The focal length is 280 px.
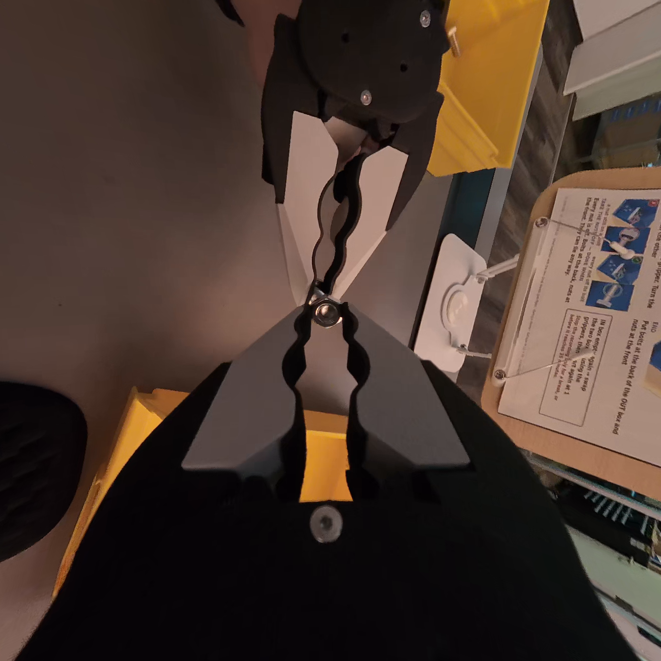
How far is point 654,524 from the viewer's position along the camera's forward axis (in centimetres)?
347.0

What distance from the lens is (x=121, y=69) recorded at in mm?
200

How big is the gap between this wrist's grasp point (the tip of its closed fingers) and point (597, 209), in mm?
373

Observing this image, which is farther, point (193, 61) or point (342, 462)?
point (342, 462)

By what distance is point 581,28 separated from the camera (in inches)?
88.03

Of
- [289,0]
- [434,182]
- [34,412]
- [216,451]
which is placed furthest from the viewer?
[434,182]

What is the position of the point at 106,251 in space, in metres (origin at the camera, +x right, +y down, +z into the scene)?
(-0.170, -0.060, 0.211)

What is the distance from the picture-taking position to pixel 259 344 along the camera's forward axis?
104 mm

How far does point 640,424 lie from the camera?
0.280 meters

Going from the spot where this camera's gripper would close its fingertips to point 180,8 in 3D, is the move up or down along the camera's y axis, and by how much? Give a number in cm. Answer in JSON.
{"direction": "up", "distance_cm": 23.6}

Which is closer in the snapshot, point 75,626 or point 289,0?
point 75,626

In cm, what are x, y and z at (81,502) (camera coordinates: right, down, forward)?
(-20.3, 14.0, 22.6)

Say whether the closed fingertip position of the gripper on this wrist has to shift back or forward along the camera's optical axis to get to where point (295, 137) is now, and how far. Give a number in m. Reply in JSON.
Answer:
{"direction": "back", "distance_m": 0.020}

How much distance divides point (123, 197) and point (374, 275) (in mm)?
275

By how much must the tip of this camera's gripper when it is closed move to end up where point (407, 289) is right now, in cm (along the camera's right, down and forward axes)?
(11.8, -5.0, 26.9)

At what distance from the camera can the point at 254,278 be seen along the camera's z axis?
282 mm

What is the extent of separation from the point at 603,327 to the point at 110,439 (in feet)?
1.632

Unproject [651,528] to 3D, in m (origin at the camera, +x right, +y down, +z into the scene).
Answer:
(3.878, 2.393, 3.350)

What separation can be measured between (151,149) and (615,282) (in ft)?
1.547

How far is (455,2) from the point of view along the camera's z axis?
1.162 feet

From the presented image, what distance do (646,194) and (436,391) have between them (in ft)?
1.369

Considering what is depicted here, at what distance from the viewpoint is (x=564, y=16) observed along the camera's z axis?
2175mm

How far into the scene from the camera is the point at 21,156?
0.588 ft

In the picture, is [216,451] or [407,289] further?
[407,289]

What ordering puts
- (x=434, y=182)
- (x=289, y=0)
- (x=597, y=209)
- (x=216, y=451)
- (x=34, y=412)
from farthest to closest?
(x=434, y=182), (x=597, y=209), (x=34, y=412), (x=289, y=0), (x=216, y=451)

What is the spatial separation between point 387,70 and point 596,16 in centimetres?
367.9
